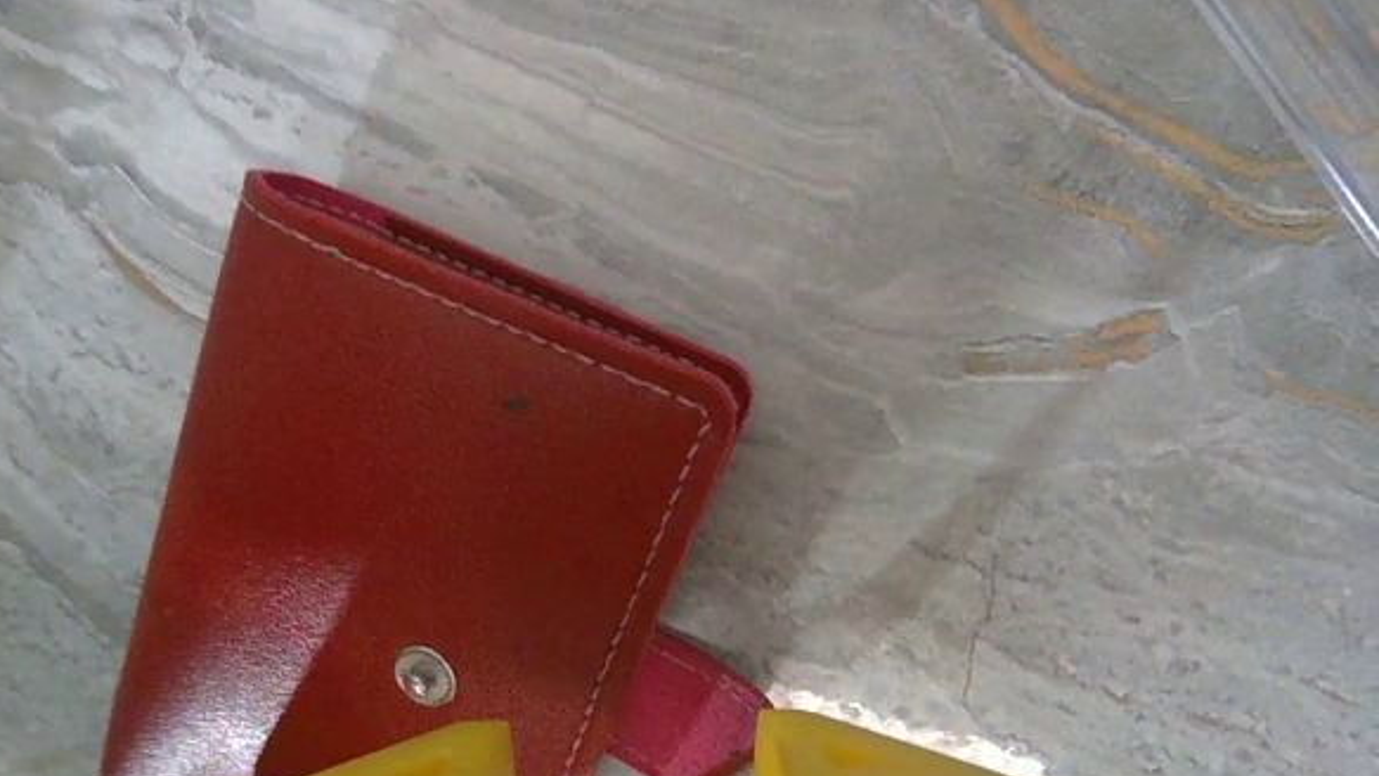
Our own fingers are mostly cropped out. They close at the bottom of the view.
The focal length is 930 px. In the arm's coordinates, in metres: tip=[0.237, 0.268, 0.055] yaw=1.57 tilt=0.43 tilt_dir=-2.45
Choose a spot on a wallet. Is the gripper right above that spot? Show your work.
Wallet: pixel (422, 483)
Where the gripper would land: (712, 625)
Offset right in the image ~ -0.033 m
Offset up in the image ~ 0.024 m
Image right, in the arm's axes = (cos(yaw), sin(yaw)) = (cos(1.57), sin(1.57)) = (0.001, 1.000)
Image up, in the arm's axes = (-sin(yaw), cos(yaw)) = (-1.000, 0.001)
Move = offset right * image right + offset up * image up = -0.033 * (0.001, 1.000) + 0.024 * (-1.000, 0.001) = (-0.024, -0.033) m
New position = tip + move = (0.237, 0.268) + (-0.024, -0.033) = (0.213, 0.235) m
Length of the move = sqrt((-0.024)**2 + (-0.033)**2) = 0.041 m
Lined up (within 0.02 m)? 0.041 >= 0.02, so no
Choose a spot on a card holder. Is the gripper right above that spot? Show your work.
Card holder: pixel (436, 528)
Where the gripper would land: (712, 625)
Offset right in the image ~ -0.031 m
Offset up in the image ~ 0.018 m
Image right, in the arm's axes = (cos(yaw), sin(yaw)) = (cos(1.57), sin(1.57)) = (0.001, 1.000)
Image up, in the arm's axes = (-sin(yaw), cos(yaw)) = (-1.000, 0.001)
Move = offset right * image right + offset up * image up = -0.031 * (0.001, 1.000) + 0.018 * (-1.000, 0.001) = (-0.018, -0.031) m
New position = tip + move = (0.237, 0.268) + (-0.018, -0.031) = (0.219, 0.237) m
Length of the move = sqrt((-0.018)**2 + (-0.031)**2) = 0.036 m
Lined up (within 0.02 m)? 0.036 >= 0.02, so no
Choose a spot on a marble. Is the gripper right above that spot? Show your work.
Marble: pixel (1001, 152)
Where the gripper would land: (712, 625)
Offset right in the image ~ 0.037 m
Offset up in the image ~ 0.063 m
Image right, in the arm's axes = (cos(yaw), sin(yaw)) = (cos(1.57), sin(1.57)) = (0.001, 1.000)
Image up, in the arm's axes = (-sin(yaw), cos(yaw)) = (-1.000, 0.001)
Move = offset right * image right + offset up * image up = 0.037 * (0.001, 1.000) + 0.063 * (-1.000, 0.001) = (-0.063, 0.037) m
New position = tip + move = (0.237, 0.268) + (-0.063, 0.037) = (0.174, 0.305) m
Length of the move = sqrt((-0.063)**2 + 0.037**2) = 0.073 m
Lined up (within 0.02 m)? 0.073 >= 0.02, so no
